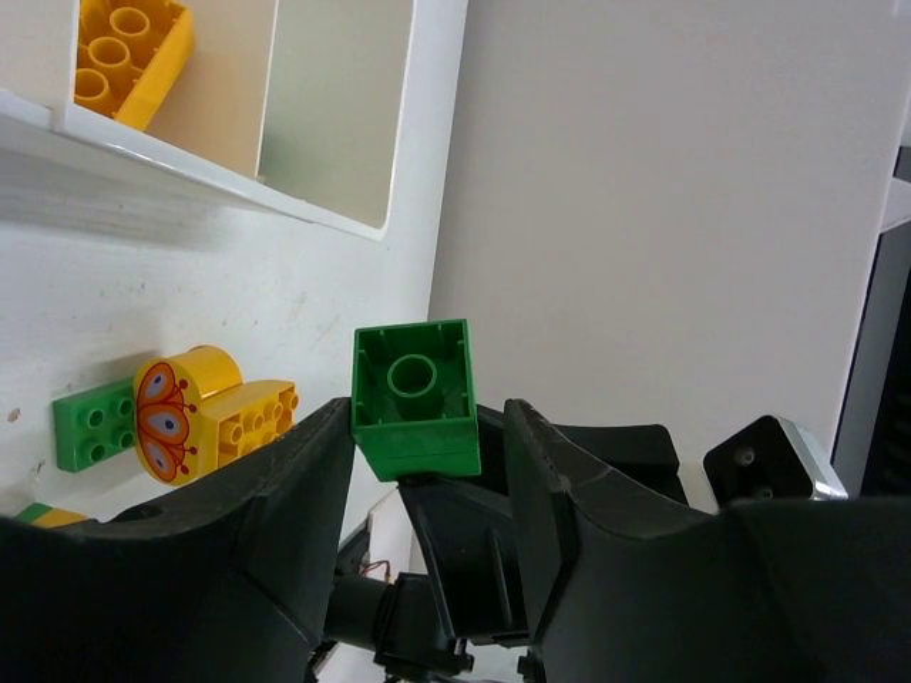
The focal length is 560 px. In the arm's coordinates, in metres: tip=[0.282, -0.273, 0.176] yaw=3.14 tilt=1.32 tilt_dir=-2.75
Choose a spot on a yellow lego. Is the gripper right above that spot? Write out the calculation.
Yellow lego: at (137, 43)
Spot straight below the gripper: (423, 408)
Gap right in the picture ≈ 0.080 m, ignoring height (the point only appears left of the landing spot because of the viewpoint)
Gap up in the picture ≈ 0.088 m
Picture right, in the arm's axes = (cos(yaw), sin(yaw)) = (cos(3.14), sin(3.14)) = (-1.000, 0.002)
Picture up, in the arm's axes = (-sin(yaw), cos(yaw)) = (-0.002, -1.000)
Move = gap right * picture right + gap up * picture up = 0.080 * (-1.000, 0.002) + 0.088 * (-0.002, -1.000) = (-0.080, -0.088) m
New position = tip + move = (0.282, -0.273) + (-0.080, -0.088) = (0.202, -0.361) m
Length of the move = sqrt((-0.080)^2 + (-0.088)^2) = 0.119 m
Lined up (within 0.02 m)? 0.119 >= 0.02, so no
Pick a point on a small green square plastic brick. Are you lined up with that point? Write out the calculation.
Small green square plastic brick: at (413, 392)
Spot straight below the gripper: (423, 408)
Gap right in the picture ≈ 0.006 m
Gap up in the picture ≈ 0.001 m
Picture right, in the arm's axes = (cos(yaw), sin(yaw)) = (cos(3.14), sin(3.14)) = (-1.000, 0.002)
Picture up, in the arm's axes = (-sin(yaw), cos(yaw)) = (-0.002, -1.000)
Move = gap right * picture right + gap up * picture up = 0.006 * (-1.000, 0.002) + 0.001 * (-0.002, -1.000) = (-0.006, -0.001) m
New position = tip + move = (0.282, -0.273) + (-0.006, -0.001) = (0.276, -0.274) m
Length of the move = sqrt((-0.006)^2 + (-0.001)^2) = 0.006 m
Lined up (within 0.02 m)? 0.006 < 0.02, so yes
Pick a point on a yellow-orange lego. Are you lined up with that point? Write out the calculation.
Yellow-orange lego: at (201, 419)
Spot straight below the gripper: (423, 408)
Gap right in the picture ≈ 0.038 m, ignoring height (the point only appears left of the landing spot because of the viewpoint)
Gap up in the picture ≈ -0.053 m
Picture right, in the arm's axes = (cos(yaw), sin(yaw)) = (cos(3.14), sin(3.14)) = (-1.000, 0.002)
Picture up, in the arm's axes = (-sin(yaw), cos(yaw)) = (-0.002, -1.000)
Move = gap right * picture right + gap up * picture up = 0.038 * (-1.000, 0.002) + (-0.053) * (-0.002, -1.000) = (-0.038, 0.053) m
New position = tip + move = (0.282, -0.273) + (-0.038, 0.053) = (0.244, -0.220) m
Length of the move = sqrt((-0.038)^2 + 0.053^2) = 0.065 m
Lined up (within 0.02 m)? 0.065 >= 0.02, so no
